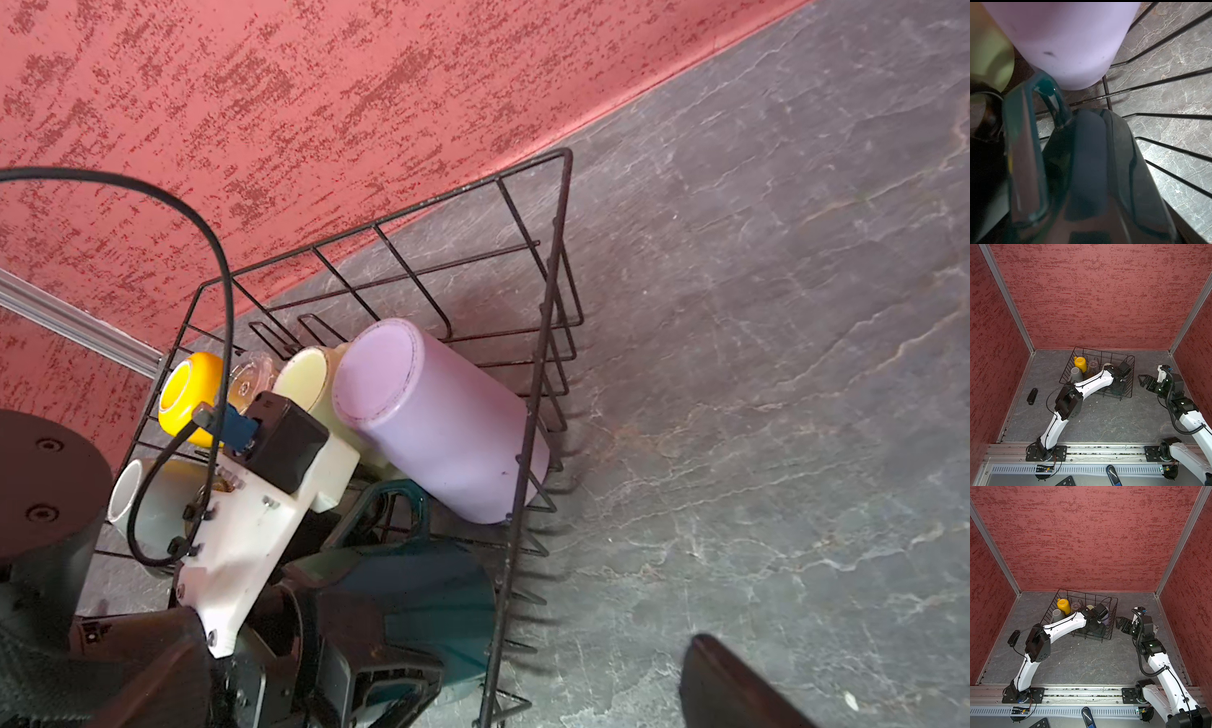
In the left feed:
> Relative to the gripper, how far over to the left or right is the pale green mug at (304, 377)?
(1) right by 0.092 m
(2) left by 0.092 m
2
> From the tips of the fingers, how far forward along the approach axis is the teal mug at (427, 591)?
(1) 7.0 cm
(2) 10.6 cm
2
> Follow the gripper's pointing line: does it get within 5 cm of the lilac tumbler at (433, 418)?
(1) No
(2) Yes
2
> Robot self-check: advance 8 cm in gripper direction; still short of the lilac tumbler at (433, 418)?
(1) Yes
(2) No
1
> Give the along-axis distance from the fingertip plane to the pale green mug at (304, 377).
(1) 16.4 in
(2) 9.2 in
2
